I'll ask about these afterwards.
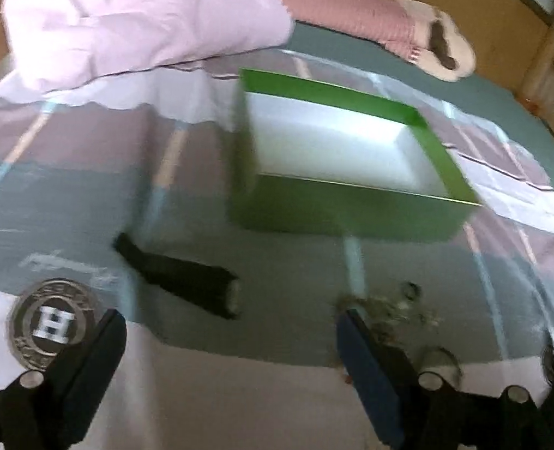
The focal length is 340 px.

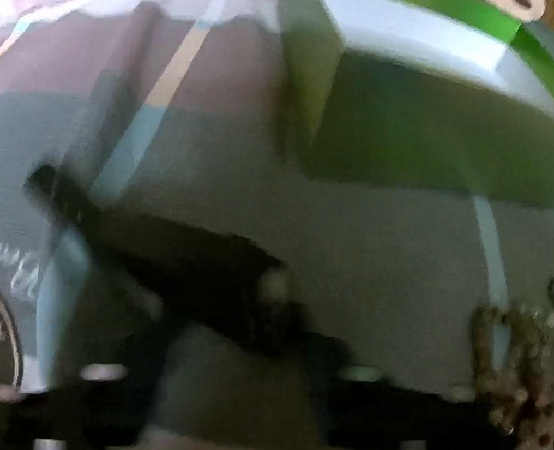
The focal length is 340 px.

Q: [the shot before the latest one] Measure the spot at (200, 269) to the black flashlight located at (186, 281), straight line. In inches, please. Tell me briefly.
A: Looks like 0.6 inches.
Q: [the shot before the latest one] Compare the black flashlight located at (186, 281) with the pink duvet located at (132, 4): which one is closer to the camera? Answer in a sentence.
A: It's the black flashlight.
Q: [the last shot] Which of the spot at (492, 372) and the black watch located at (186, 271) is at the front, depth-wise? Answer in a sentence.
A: It looks like the black watch located at (186, 271) is nearer.
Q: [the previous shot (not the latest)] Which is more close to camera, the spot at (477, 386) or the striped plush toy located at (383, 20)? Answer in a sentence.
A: That's the spot at (477, 386).
